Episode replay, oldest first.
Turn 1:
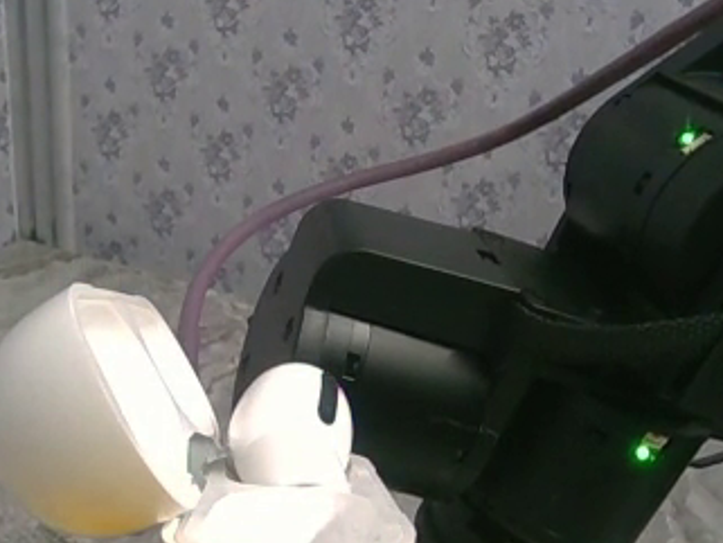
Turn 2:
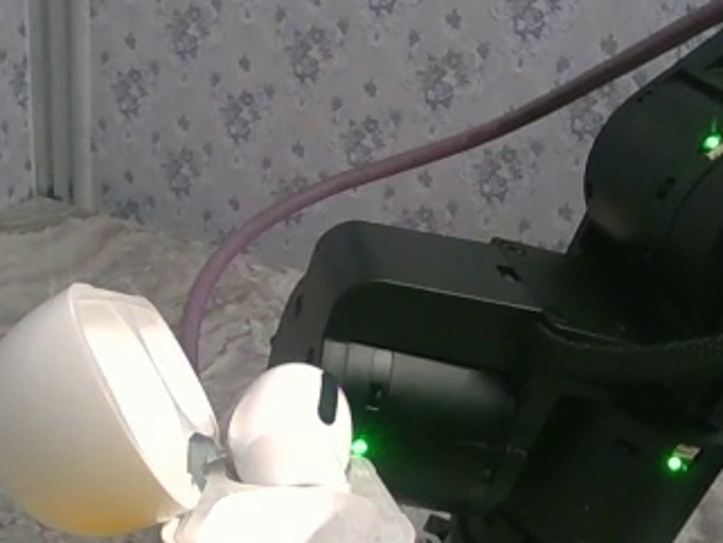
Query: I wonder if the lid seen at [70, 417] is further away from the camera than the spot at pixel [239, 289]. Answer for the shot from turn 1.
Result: Nope
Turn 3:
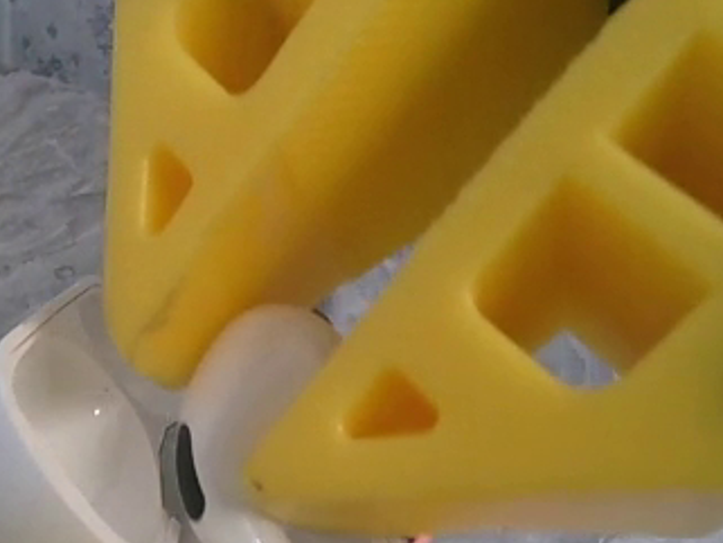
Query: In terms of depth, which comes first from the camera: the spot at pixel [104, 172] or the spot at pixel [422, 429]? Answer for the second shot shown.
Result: spot at pixel [422, 429]
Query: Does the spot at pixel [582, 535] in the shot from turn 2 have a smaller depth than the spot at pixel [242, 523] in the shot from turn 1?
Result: Nope
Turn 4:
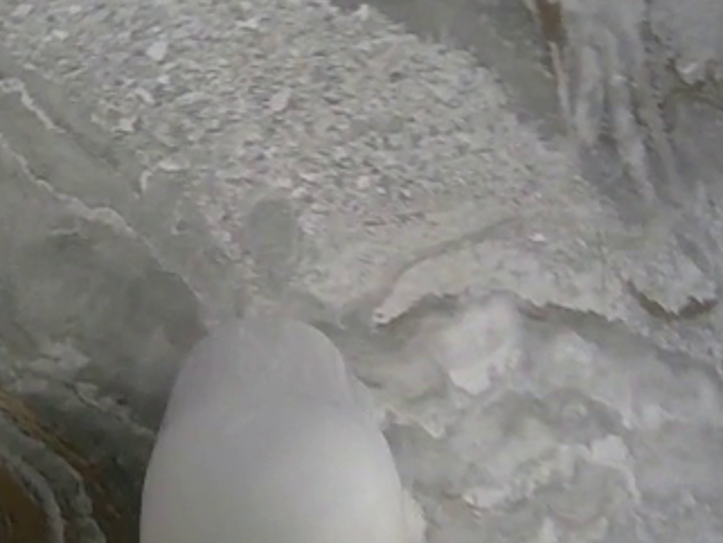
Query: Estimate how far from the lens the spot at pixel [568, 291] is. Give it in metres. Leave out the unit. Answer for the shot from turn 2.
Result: 0.238
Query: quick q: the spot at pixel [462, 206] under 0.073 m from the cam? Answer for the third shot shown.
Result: Yep
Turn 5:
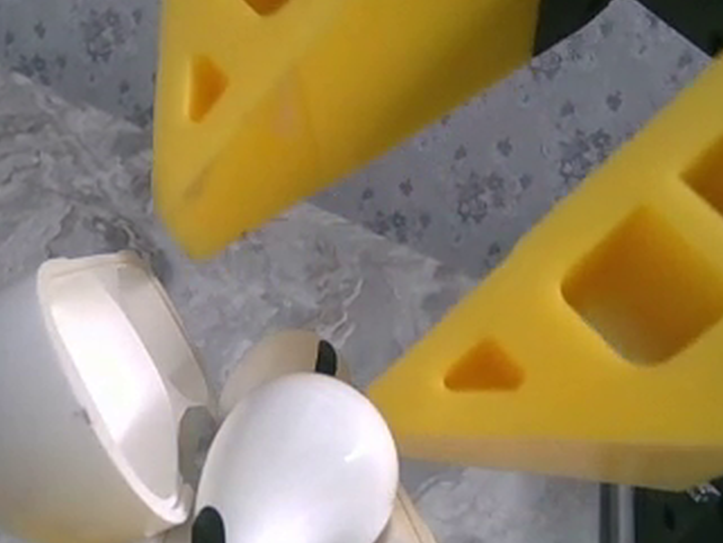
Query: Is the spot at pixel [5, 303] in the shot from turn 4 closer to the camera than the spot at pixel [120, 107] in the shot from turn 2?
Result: Yep
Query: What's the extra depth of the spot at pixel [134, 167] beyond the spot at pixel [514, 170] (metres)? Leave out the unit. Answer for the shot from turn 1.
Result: 0.114
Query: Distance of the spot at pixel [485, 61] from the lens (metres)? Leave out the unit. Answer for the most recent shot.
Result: 0.120
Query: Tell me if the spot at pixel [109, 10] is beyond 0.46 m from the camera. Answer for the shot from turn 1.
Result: Yep
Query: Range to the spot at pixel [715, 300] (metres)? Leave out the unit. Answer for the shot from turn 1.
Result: 0.209
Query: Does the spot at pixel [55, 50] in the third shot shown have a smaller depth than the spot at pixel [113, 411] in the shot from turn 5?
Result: Nope
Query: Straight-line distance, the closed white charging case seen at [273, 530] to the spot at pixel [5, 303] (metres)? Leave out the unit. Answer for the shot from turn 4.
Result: 0.060
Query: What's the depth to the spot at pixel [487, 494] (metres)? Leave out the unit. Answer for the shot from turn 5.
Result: 0.492
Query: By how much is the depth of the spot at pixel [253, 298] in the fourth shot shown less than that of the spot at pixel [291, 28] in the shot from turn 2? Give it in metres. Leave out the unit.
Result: 0.609
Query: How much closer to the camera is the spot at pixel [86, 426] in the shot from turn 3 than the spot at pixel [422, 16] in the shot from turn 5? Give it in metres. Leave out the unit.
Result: 0.026
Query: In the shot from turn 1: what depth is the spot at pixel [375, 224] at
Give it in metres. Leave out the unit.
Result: 0.230
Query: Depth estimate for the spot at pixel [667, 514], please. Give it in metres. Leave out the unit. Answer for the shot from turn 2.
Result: 0.244
